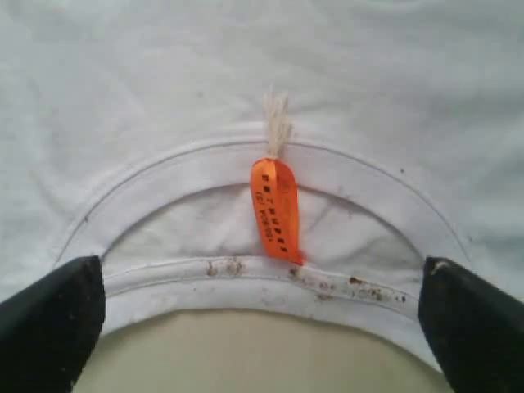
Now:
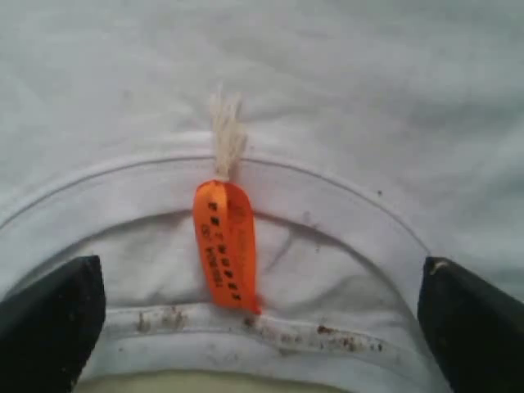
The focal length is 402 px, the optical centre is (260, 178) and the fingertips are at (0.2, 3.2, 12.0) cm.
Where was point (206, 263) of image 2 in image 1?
[260, 222]
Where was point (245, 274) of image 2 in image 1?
[290, 233]
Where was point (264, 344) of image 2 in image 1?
[306, 290]
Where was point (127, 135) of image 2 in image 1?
[199, 125]
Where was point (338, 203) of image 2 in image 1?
[367, 178]
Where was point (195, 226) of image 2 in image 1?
[251, 193]
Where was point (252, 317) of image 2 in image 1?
[296, 267]
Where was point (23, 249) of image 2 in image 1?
[124, 210]
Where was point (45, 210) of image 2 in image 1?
[141, 181]
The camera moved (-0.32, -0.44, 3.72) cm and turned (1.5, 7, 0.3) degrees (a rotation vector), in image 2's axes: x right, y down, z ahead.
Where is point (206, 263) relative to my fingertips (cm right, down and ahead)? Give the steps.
Same point in image 1: (260, 222)
Lens distortion: small
With the camera's turn undone = (260, 222) rotated by (-1.5, -7, -0.3) degrees = (211, 233)
Disparity in y = 233 - 263 = -30 px
Pixels from centre = 233 - 178 = 55 px
Depth = (focal length · move down - pixels from centre · move ahead) / disparity = (402 · (-0.44) - 55 · 3.72) / (-30) = (-176.88 - 204.6) / (-30) = -381.48 / (-30) = 12.7 cm
Right of the camera = (x - centre x) · depth / focal length = (206 - 260) · 12.7 / 402 = -1.7 cm
Down from the camera = (y - centre y) · depth / focal length = (263 - 178) · 12.7 / 402 = 2.7 cm
From the fingertips = (right, down, depth) - fingertips = (-1.7, 2.7, 12.7) - (0.2, 3.2, 12.0) = (-1.9, -0.5, 0.7) cm
Between the fingers? maybe
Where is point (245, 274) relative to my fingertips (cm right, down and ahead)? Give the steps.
Same point in image 1: (290, 233)
Lens distortion: small
With the camera's turn undone = (290, 233) rotated by (-1.5, -7, -0.3) degrees = (241, 244)
Disparity in y = 244 - 274 = -30 px
Pixels from centre = 244 - 178 = 66 px
Depth = (focal length · move down - pixels from centre · move ahead) / disparity = (402 · (-0.44) - 66 · 3.72) / (-30) = (-176.88 - 245.52) / (-30) = -422.4 / (-30) = 14.1 cm
Right of the camera = (x - centre x) · depth / focal length = (245 - 260) · 14.1 / 402 = -0.5 cm
Down from the camera = (y - centre y) · depth / focal length = (274 - 178) · 14.1 / 402 = 3.4 cm
From the fingertips = (right, down, depth) - fingertips = (-0.5, 3.4, 14.1) - (0.2, 3.2, 12.0) = (-0.7, 0.2, 2.1) cm
Between the fingers? no
